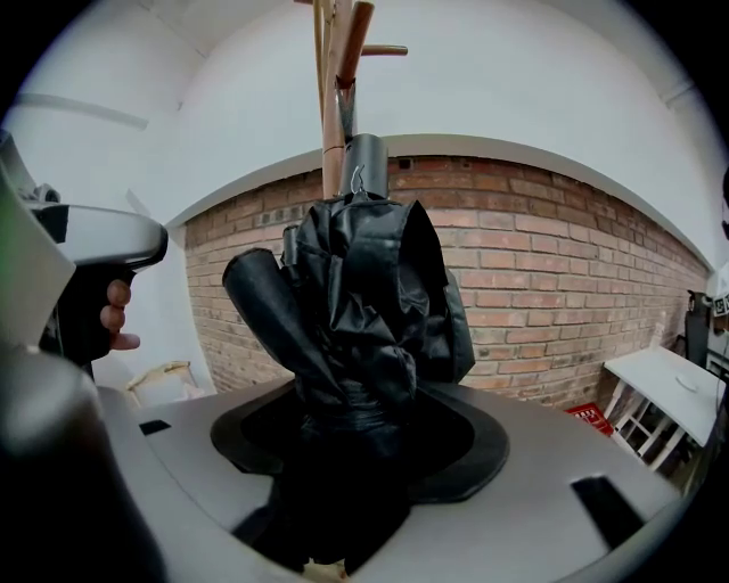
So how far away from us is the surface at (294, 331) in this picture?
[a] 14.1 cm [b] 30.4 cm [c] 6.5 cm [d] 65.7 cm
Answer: [c] 6.5 cm
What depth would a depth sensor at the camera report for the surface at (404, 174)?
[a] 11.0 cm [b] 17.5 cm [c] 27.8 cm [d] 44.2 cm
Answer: [d] 44.2 cm
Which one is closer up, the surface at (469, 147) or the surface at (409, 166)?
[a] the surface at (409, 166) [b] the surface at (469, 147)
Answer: [b] the surface at (469, 147)
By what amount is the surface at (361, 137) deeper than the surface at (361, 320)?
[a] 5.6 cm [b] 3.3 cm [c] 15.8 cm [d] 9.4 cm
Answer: [b] 3.3 cm
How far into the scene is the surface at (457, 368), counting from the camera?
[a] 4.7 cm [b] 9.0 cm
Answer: [b] 9.0 cm
